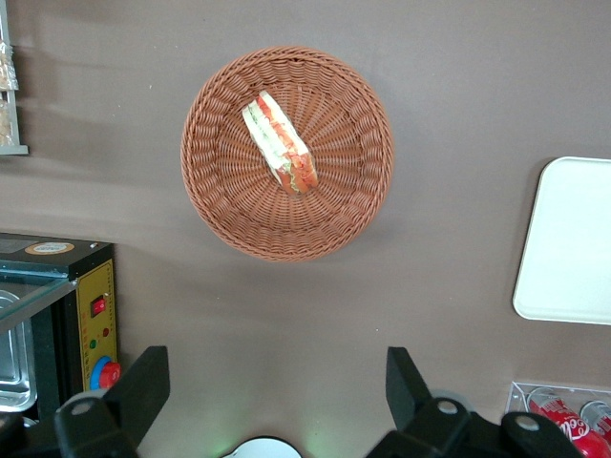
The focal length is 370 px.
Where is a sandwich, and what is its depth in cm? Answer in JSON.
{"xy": [280, 142], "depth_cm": 45.4}
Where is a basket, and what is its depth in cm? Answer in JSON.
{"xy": [228, 205], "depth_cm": 56.9}
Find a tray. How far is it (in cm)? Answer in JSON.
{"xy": [570, 239], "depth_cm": 58.0}
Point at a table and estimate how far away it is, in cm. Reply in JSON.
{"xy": [449, 94], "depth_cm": 53.5}
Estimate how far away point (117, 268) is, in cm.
61.3
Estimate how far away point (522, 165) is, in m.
0.56
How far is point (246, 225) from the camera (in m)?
0.57
